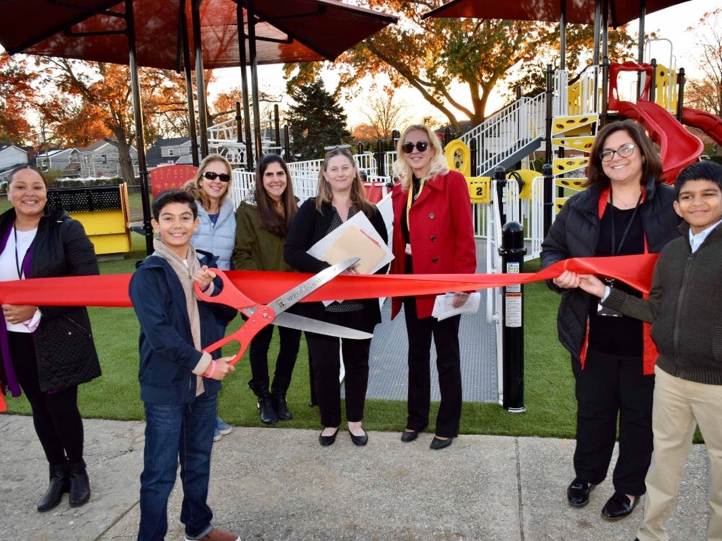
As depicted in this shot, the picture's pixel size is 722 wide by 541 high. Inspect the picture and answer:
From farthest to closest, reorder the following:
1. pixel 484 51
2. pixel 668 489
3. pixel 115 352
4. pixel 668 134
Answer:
1. pixel 484 51
2. pixel 668 134
3. pixel 115 352
4. pixel 668 489

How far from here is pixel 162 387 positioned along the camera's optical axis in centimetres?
255

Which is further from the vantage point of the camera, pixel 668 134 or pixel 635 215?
pixel 668 134

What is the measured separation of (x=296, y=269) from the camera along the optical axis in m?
3.67

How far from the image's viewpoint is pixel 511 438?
12.8ft

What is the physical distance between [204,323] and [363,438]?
1.71 meters

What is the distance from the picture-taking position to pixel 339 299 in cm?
335

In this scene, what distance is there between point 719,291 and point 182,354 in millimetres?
2252

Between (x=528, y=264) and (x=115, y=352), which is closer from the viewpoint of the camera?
(x=115, y=352)

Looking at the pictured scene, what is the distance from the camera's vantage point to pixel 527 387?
4.86 meters

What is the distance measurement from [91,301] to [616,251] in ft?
9.38

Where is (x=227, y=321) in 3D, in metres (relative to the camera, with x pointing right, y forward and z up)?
(-0.71, 2.99, -0.27)

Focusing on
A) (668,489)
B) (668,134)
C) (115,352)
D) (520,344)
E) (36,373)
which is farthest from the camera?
(668,134)

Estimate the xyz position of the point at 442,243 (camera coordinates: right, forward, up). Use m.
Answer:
(0.52, 3.63, 0.17)

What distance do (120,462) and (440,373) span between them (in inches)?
89.2

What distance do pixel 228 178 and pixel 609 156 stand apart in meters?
2.44

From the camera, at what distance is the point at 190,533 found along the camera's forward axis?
2.87 m

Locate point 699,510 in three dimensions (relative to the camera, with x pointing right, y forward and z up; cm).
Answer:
(179, 300, -127)

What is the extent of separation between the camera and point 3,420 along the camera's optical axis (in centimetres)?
471

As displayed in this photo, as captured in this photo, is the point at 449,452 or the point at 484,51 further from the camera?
the point at 484,51

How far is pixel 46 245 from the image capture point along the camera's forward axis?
3.21 m

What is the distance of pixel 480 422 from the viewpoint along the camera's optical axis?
4.17 m

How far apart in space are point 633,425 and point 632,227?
1.04 meters
